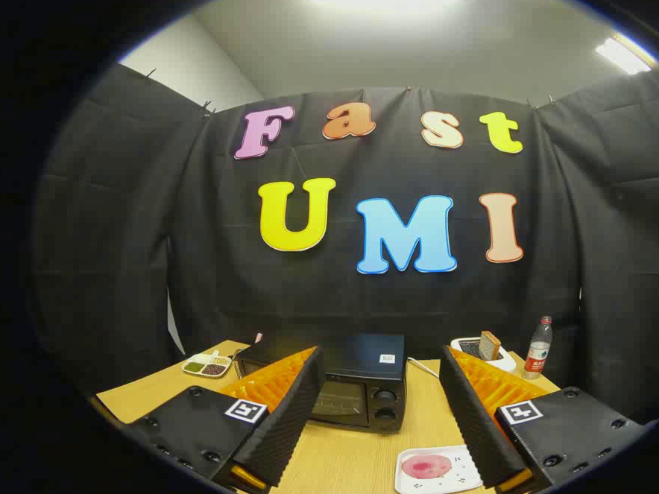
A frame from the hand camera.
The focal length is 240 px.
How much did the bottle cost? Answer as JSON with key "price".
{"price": "can't tell from the photo"}
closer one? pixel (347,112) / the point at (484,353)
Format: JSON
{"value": "point at (484,353)"}
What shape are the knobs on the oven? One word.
Round
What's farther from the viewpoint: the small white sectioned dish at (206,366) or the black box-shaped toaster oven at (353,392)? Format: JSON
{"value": "small white sectioned dish"}
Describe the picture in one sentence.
Two gripper fingers reach toward a wooden table holding a black toaster oven, a bottle and some trays, in front of a black curtain with colorful letters spelling "Fast UMI".
